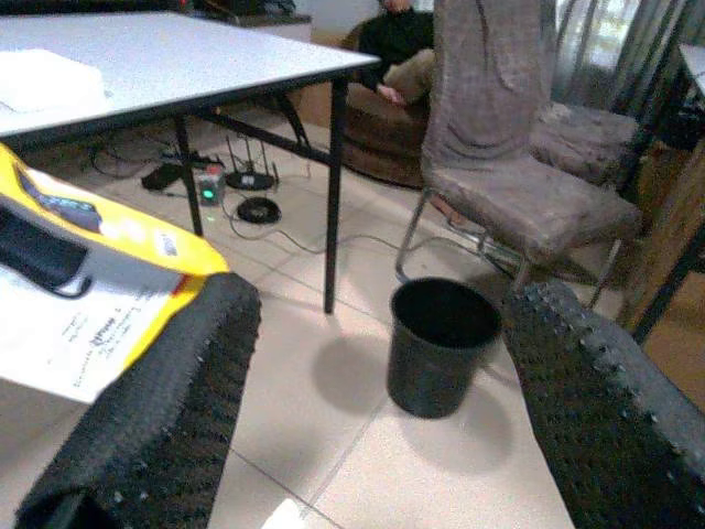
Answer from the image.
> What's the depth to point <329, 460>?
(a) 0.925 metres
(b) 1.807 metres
a
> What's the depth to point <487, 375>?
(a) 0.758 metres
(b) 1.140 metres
b
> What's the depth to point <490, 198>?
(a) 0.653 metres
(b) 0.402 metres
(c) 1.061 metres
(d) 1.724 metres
c
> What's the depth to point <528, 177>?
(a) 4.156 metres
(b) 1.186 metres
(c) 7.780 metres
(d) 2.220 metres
b
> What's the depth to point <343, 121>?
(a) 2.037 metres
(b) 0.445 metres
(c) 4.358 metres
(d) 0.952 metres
d
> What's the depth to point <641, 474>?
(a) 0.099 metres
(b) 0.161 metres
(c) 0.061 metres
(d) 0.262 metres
c
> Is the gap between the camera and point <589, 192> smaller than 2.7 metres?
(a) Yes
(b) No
a
